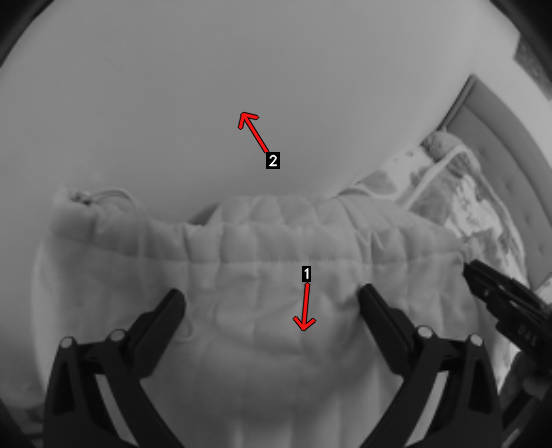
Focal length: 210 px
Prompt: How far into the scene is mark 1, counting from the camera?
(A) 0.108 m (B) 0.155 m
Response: (A)

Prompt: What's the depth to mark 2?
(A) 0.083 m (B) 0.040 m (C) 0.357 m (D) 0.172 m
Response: (D)

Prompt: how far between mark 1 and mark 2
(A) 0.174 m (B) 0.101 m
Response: (A)

